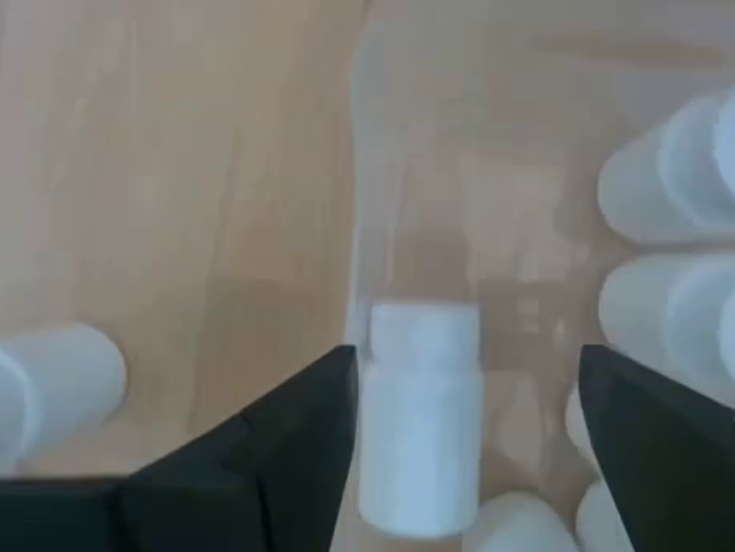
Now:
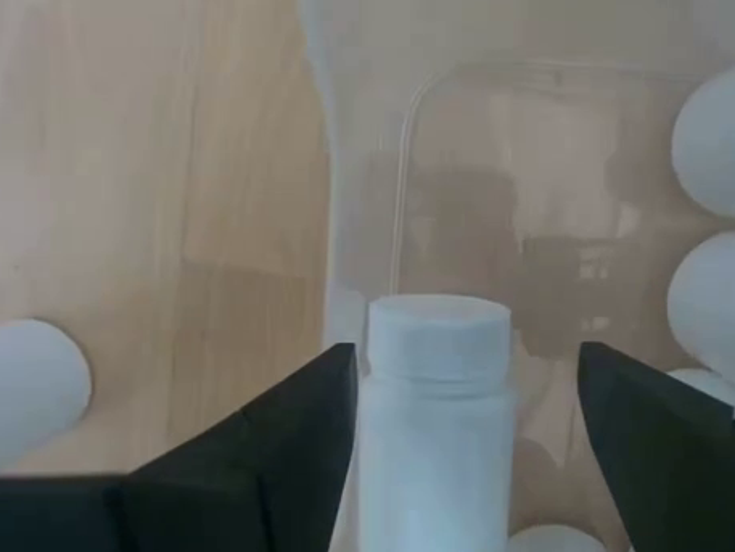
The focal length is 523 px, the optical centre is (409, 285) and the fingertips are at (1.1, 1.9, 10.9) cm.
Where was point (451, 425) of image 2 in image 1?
[439, 397]
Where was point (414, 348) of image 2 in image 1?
[409, 334]
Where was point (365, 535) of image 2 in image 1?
[368, 488]
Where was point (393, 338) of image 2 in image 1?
[393, 329]
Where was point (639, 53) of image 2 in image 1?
[572, 125]
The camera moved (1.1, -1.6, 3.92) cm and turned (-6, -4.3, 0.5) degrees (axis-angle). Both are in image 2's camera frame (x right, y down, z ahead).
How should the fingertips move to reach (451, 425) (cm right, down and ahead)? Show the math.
Match in image 1: (439, 397)
Lens distortion: small
Corrected for the turn = (439, 397) rotated by (6, 4.3, -0.5) degrees = (479, 341)
Shift in y = 341 - 425 = -84 px
Pixels from centre = 341 - 285 = 56 px
Depth = (focal length * move down - pixels from centre * move ahead) / shift = (523 * (-1.6) - 56 * 3.92) / (-84) = (-836.8 - 219.52) / (-84) = -1056.32 / (-84) = 12.6 cm
Right of the camera = (x - centre x) * depth / focal length = (451 - 409) * 12.6 / 523 = 1.0 cm
Down from the camera = (y - centre y) * depth / focal length = (425 - 285) * 12.6 / 523 = 3.4 cm
Offset = (right, down, depth) - fingertips = (1.0, 3.4, 12.6) - (1.1, 1.9, 10.9) = (-0.1, 1.5, 1.7) cm
Between the fingers? no
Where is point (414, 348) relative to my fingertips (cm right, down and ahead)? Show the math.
Match in image 1: (409, 334)
Lens distortion: small
Corrected for the turn = (409, 334) rotated by (6, 4.3, -0.5) degrees = (448, 279)
Shift in y = 279 - 348 = -69 px
Pixels from centre = 279 - 285 = -6 px
Depth = (focal length * move down - pixels from centre * move ahead) / shift = (523 * (-1.6) - (-6) * 3.92) / (-69) = (-836.8 - (-23.52)) / (-69) = -813.28 / (-69) = 11.8 cm
Right of the camera = (x - centre x) * depth / focal length = (414 - 409) * 11.8 / 523 = 0.1 cm
Down from the camera = (y - centre y) * depth / focal length = (348 - 285) * 11.8 / 523 = 1.4 cm
Offset = (right, down, depth) - fingertips = (0.1, 1.4, 11.8) - (1.1, 1.9, 10.9) = (-1.0, -0.5, 0.9) cm
Between the fingers? maybe
